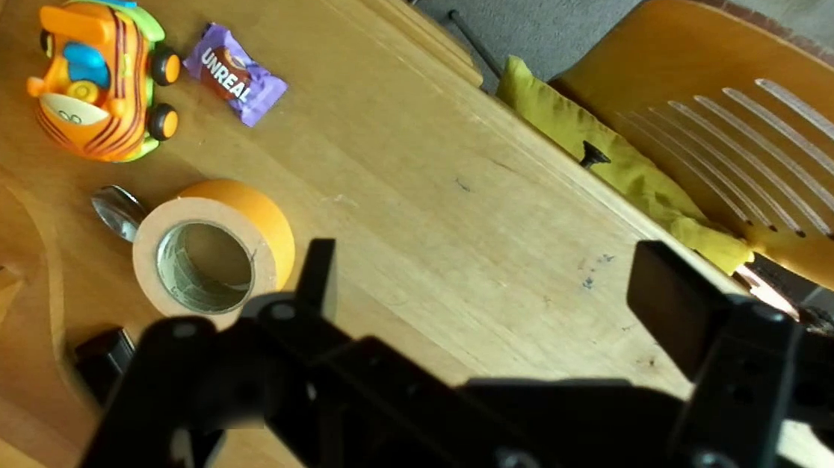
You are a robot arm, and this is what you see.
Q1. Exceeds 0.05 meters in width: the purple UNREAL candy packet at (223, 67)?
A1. No

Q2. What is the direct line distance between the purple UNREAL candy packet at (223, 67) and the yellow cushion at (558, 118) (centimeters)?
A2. 42.1 centimeters

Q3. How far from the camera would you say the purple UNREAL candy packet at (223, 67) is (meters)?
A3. 0.407 meters

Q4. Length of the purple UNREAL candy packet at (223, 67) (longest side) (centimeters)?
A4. 7.1 centimeters

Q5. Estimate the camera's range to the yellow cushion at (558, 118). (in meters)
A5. 0.665 meters

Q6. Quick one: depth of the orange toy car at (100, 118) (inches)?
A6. 15.1 inches

